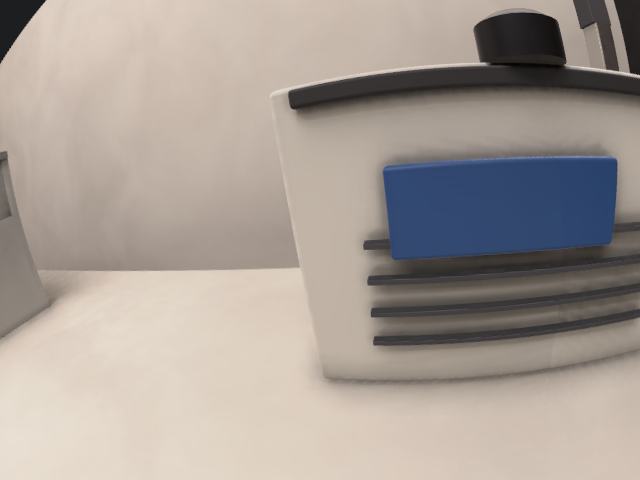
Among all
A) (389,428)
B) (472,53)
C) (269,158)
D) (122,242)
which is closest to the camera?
(389,428)

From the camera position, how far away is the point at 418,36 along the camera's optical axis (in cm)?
61.3

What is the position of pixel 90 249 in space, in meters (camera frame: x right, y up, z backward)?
(-1.103, -0.046, -1.196)

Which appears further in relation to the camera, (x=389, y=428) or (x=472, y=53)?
(x=472, y=53)

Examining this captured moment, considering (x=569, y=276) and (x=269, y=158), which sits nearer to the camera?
(x=569, y=276)

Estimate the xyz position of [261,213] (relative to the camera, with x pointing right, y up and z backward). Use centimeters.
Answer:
(-17.1, 7.7, -88.6)

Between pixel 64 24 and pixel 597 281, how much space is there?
1.901 meters

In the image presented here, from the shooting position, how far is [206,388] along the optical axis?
1.005 feet

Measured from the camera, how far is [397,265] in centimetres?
23.8

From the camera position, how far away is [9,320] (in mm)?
457

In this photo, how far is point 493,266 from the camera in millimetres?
217

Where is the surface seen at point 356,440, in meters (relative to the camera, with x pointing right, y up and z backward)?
(0.031, -0.170, -0.222)

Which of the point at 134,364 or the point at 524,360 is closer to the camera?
the point at 524,360

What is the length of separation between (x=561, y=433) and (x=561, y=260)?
0.148 metres

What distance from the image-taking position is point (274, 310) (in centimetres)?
46.3

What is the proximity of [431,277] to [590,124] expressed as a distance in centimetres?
17.9

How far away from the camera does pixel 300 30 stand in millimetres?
677

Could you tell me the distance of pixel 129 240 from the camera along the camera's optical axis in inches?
42.76

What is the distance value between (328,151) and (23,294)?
0.827 m

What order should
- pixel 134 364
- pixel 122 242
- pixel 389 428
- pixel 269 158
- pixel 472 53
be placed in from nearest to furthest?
pixel 389 428, pixel 134 364, pixel 472 53, pixel 269 158, pixel 122 242

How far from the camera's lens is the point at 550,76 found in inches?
5.90

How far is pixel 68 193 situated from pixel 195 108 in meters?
0.904

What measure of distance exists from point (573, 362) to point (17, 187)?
8.297 ft
